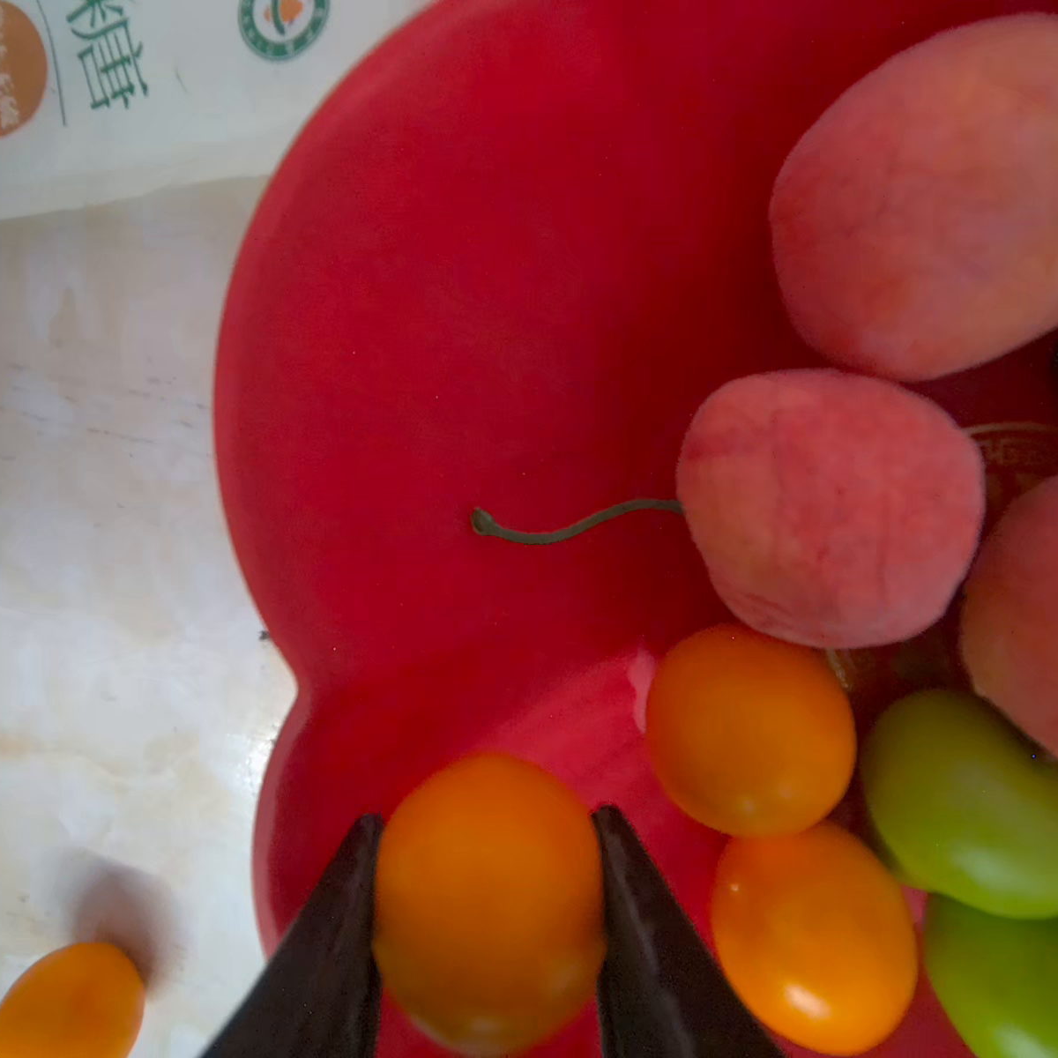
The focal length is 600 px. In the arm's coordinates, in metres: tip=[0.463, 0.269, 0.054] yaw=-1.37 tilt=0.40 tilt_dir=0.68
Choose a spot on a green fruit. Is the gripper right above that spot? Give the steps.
Green fruit: at (994, 824)
Going straight down, the gripper lands at: (482, 844)
Error right in the image ≈ 0.077 m
Error up in the image ≈ 0.006 m
Image right, in the arm's axes = (cos(yaw), sin(yaw)) = (cos(-1.37), sin(-1.37)) = (0.199, -0.980)
Image up, in the arm's axes = (-sin(yaw), cos(yaw)) = (0.980, 0.199)
Move = error right · image right + error up · image up = 0.077 · (0.199, -0.980) + 0.006 · (0.980, 0.199) = (0.021, -0.074) m
Target = tip + move = (0.463, 0.269) + (0.021, -0.074) = (0.484, 0.195) m
Distance to move = √(0.021² + (-0.074)²) = 0.077 m
Lined up (within 0.02 m)? 0.077 ≥ 0.02, so no
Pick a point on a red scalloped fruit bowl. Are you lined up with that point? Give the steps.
Red scalloped fruit bowl: at (501, 295)
Going straight down, the gripper lands at: (482, 844)
Error right in the image ≈ 0.002 m
Error up in the image ≈ 0.079 m
Image right, in the arm's axes = (cos(yaw), sin(yaw)) = (cos(-1.37), sin(-1.37)) = (0.199, -0.980)
Image up, in the arm's axes = (-sin(yaw), cos(yaw)) = (0.980, 0.199)
Move = error right · image right + error up · image up = 0.002 · (0.199, -0.980) + 0.079 · (0.980, 0.199) = (0.078, 0.014) m
Target = tip + move = (0.463, 0.269) + (0.078, 0.014) = (0.541, 0.283) m
Distance to move = √(0.078² + 0.014²) = 0.079 m
Lined up (within 0.02 m)? 0.079 ≥ 0.02, so no
